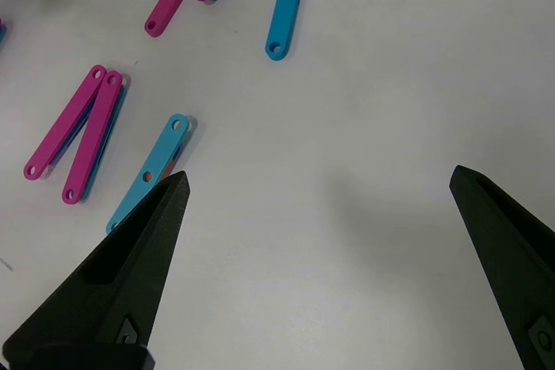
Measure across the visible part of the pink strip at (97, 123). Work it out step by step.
True size ≈ 12.8 cm
Endpoints: (69, 203), (116, 71)
Size in the image = √((116 - 69)² + (203 - 71)²) = 140 px
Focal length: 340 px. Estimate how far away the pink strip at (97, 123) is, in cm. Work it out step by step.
Depth = focal length · true size / size in the image = 340 · 12.8 / 140 = 31.1 cm
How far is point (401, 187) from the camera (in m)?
0.24
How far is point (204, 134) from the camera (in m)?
0.29
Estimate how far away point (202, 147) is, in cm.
28.9
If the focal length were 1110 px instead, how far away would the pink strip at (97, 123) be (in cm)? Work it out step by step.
Depth = focal length · true size / size in the image = 1110 · 12.8 / 140 = 101.5 cm
